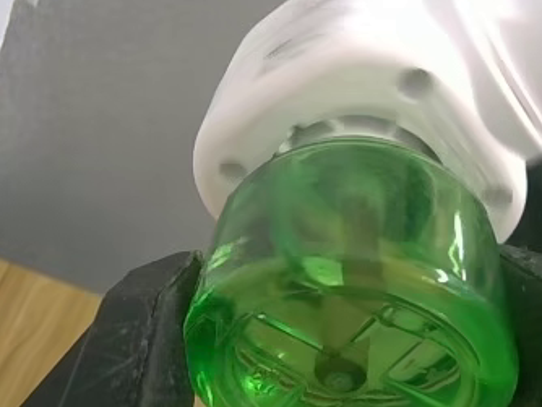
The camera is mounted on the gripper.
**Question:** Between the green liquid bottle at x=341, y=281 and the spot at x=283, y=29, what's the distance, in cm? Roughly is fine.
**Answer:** The distance is about 6 cm.

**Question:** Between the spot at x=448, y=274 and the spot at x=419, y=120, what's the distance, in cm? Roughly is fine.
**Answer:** The distance is about 3 cm.

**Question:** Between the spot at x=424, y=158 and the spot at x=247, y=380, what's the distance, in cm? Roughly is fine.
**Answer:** The distance is about 4 cm.

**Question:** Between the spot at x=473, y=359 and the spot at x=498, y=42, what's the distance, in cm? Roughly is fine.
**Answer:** The distance is about 6 cm.

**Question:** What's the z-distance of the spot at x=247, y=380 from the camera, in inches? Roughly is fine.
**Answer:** The depth is 4 in.

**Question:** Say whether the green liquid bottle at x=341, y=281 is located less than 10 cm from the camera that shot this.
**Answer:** yes

